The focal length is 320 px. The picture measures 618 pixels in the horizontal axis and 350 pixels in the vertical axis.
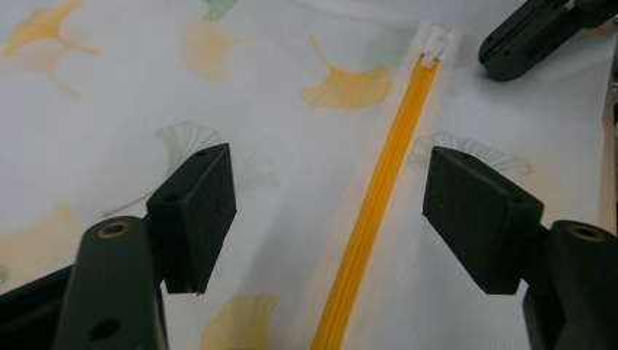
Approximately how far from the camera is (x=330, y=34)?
19.7 cm

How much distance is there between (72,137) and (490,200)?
0.602 feet

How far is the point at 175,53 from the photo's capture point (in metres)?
0.188

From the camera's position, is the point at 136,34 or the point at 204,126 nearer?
the point at 204,126

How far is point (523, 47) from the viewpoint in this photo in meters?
0.158

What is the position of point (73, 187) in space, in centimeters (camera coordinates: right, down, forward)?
(-10.8, 0.6, 14.4)

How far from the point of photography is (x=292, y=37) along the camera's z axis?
7.68 inches

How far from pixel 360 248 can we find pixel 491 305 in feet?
0.179

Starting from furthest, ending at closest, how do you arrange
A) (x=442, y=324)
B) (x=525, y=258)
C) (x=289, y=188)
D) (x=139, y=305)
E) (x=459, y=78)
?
(x=459, y=78) > (x=289, y=188) > (x=442, y=324) > (x=525, y=258) > (x=139, y=305)

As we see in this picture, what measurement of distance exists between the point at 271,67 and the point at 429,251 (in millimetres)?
128

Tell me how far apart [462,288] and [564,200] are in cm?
6.9

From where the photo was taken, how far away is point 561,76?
0.180m

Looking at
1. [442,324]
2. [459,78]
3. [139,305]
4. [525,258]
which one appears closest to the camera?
[139,305]

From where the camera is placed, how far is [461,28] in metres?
0.204

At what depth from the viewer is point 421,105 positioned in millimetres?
168

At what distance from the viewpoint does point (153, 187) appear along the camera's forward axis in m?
0.144

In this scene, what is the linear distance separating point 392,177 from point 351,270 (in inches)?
1.89

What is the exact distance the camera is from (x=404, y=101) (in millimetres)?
170

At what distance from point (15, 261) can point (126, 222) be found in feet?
0.336

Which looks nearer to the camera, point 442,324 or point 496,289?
point 496,289

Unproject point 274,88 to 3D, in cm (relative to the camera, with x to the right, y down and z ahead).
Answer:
(-1.8, -4.7, 17.4)

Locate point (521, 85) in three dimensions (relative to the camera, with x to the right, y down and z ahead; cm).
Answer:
(12.1, -5.0, 17.7)

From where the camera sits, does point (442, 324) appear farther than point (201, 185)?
Yes
